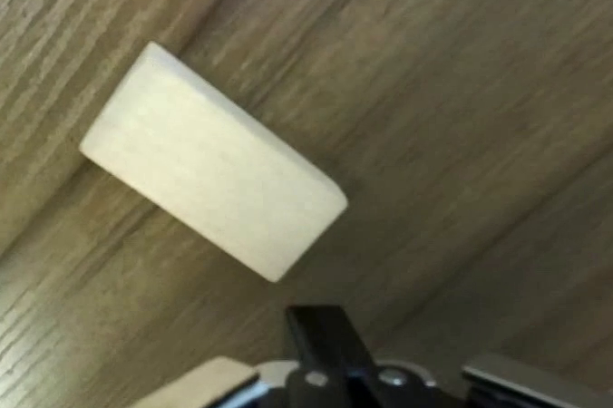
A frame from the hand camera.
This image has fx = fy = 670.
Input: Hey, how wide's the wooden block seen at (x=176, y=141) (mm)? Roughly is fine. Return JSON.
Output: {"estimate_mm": 30}
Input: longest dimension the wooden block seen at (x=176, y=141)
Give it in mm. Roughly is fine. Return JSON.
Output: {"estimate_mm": 59}
